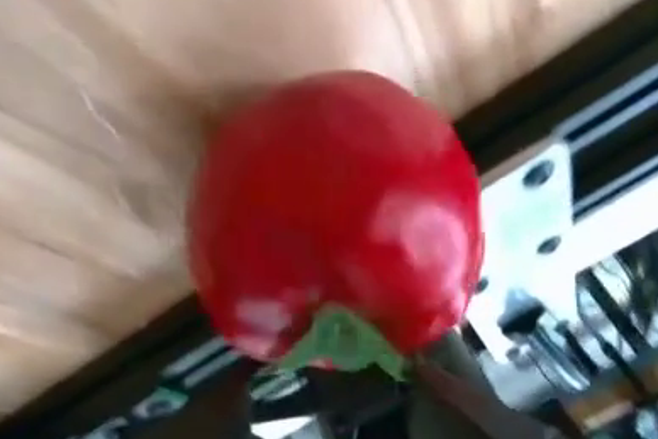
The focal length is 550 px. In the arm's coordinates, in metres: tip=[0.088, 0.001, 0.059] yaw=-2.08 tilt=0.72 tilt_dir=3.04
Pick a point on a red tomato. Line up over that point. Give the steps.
Red tomato: pixel (336, 222)
Where the gripper would land: (239, 148)
Error right in the image ≈ 0.004 m
Error up in the image ≈ 0.028 m (measured in the arm's xy plane; from this camera angle, the point appears below the landing spot)
Image right, in the arm's axes = (cos(yaw), sin(yaw)) = (cos(-2.08), sin(-2.08)) = (-0.487, -0.873)
Image up, in the arm's axes = (-sin(yaw), cos(yaw)) = (0.873, -0.487)
Move = error right × image right + error up × image up = 0.004 × (-0.487, -0.873) + 0.028 × (0.873, -0.487) = (0.022, -0.017) m
Goal = tip + move = (0.088, 0.001) + (0.022, -0.017) = (0.110, -0.016) m
Length of the move = √(0.022² + (-0.017)²) = 0.028 m
Already lined up (within 0.02 m)? 0.028 ≥ 0.02, so no
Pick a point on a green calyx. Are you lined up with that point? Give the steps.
Green calyx: pixel (343, 343)
Where the gripper would land: (239, 148)
Error right in the image ≈ -0.001 m
Error up in the image ≈ 0.018 m (measured in the arm's xy plane; from this camera angle, the point appears below the landing spot)
Image right, in the arm's axes = (cos(yaw), sin(yaw)) = (cos(-2.08), sin(-2.08)) = (-0.487, -0.873)
Image up, in the arm's axes = (-sin(yaw), cos(yaw)) = (0.873, -0.487)
Move = error right × image right + error up × image up = -0.001 × (-0.487, -0.873) + 0.018 × (0.873, -0.487) = (0.016, -0.008) m
Goal = tip + move = (0.088, 0.001) + (0.016, -0.008) = (0.104, -0.007) m
Length of the move = √(0.016² + (-0.008)²) = 0.018 m
Lined up (within 0.02 m)? 0.018 < 0.02, so yes
